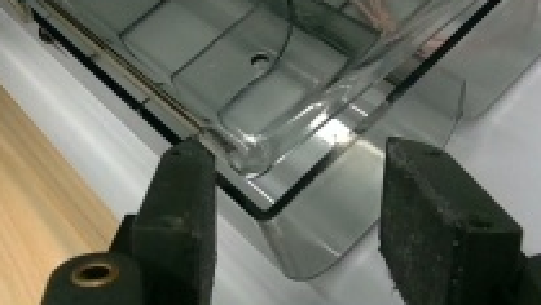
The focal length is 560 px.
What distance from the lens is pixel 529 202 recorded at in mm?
142

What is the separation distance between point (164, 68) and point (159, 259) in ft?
0.43

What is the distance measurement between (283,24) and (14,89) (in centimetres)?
10.4

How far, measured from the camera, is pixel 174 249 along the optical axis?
0.230 ft

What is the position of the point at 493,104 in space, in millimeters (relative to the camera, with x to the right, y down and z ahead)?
(63, -14, 160)

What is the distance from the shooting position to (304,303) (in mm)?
139

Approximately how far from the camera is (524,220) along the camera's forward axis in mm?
140

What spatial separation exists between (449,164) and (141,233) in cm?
4.9

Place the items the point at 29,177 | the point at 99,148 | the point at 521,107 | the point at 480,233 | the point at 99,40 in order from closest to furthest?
1. the point at 480,233
2. the point at 99,40
3. the point at 521,107
4. the point at 99,148
5. the point at 29,177

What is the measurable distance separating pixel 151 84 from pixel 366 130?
4.7cm

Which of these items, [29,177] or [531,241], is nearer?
[531,241]

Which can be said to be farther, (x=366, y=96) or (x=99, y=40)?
(x=99, y=40)

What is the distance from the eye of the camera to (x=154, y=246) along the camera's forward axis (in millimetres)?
70

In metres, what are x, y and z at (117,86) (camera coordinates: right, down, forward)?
(-0.035, -0.015, 0.129)

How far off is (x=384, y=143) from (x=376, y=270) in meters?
0.04

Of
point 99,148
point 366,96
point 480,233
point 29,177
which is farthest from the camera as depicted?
point 29,177

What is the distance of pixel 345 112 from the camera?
110 mm

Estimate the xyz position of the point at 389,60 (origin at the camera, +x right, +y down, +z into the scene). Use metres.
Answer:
(0.024, -0.018, 0.114)

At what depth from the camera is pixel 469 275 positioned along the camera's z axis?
71mm

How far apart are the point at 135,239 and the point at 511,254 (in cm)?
4.7

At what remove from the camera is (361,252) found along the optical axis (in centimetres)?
14.4

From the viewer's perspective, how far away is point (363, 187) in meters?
0.12

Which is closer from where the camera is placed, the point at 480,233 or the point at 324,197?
the point at 480,233
